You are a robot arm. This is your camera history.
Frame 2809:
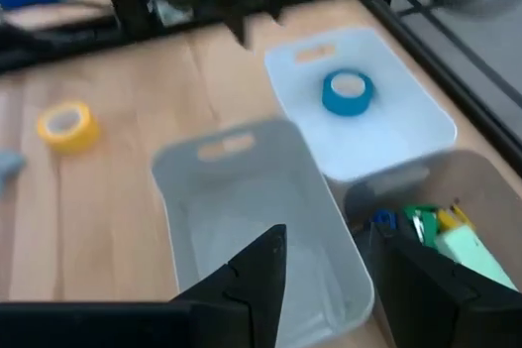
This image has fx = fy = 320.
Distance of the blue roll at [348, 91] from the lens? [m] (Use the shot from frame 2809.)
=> 0.395
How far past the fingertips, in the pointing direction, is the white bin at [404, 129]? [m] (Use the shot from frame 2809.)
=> 0.274
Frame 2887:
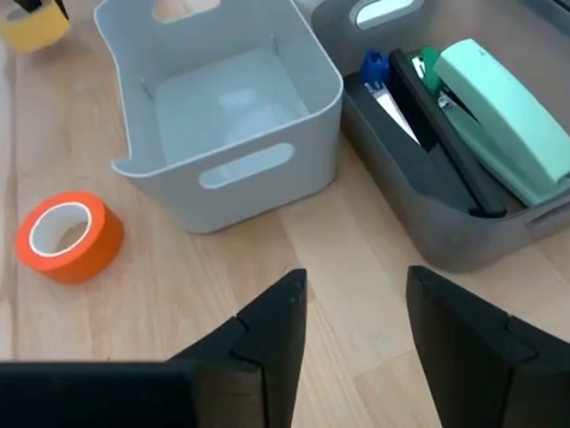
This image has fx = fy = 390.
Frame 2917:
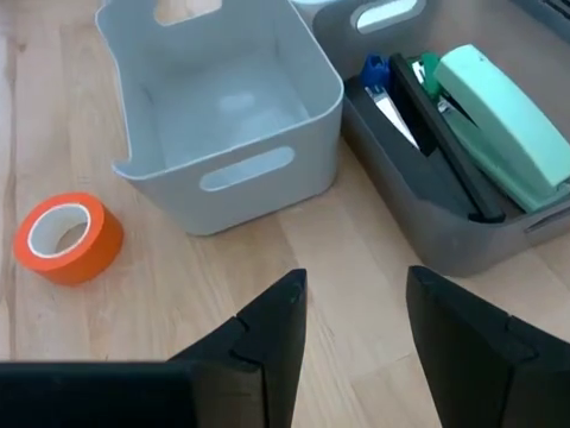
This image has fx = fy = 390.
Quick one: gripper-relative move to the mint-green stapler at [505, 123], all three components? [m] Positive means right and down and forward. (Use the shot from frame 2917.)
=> (+0.105, -0.027, +0.147)
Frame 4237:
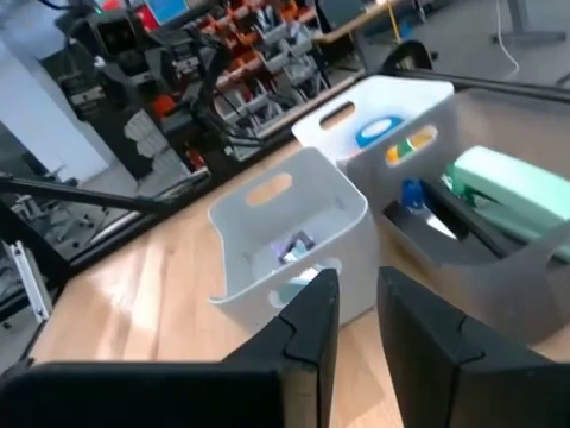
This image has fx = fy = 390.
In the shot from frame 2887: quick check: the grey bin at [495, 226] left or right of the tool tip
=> right
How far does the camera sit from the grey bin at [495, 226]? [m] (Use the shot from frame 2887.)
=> 0.169
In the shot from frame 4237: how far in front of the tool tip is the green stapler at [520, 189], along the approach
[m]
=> 0.155
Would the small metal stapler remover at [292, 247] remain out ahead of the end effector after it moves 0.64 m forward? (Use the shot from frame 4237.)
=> no
